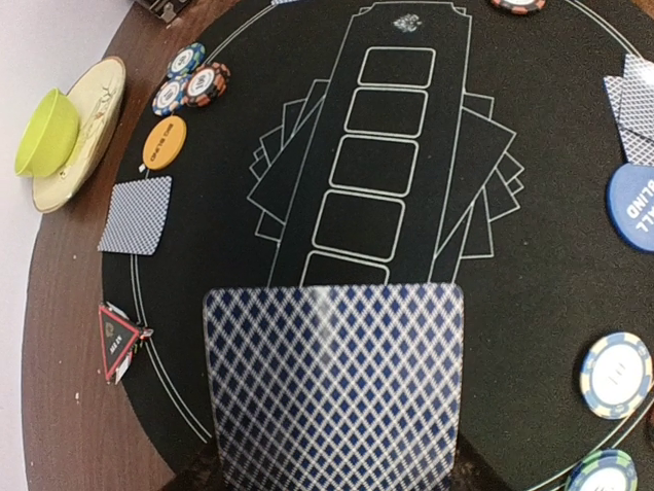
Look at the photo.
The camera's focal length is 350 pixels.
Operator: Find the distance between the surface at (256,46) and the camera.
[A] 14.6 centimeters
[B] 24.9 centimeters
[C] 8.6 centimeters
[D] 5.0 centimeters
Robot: B
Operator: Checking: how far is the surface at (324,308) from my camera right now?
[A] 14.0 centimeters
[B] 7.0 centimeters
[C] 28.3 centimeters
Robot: B
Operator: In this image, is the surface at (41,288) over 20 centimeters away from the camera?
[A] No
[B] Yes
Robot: B
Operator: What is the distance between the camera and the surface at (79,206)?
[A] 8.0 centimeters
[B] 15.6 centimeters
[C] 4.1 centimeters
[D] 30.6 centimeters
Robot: D
